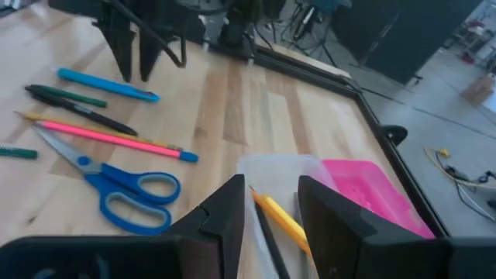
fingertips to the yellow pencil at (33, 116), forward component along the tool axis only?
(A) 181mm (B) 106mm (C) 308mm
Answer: A
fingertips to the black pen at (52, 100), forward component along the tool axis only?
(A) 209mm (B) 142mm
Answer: A
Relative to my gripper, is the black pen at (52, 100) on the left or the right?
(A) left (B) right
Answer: A
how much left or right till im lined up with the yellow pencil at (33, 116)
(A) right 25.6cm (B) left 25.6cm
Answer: B
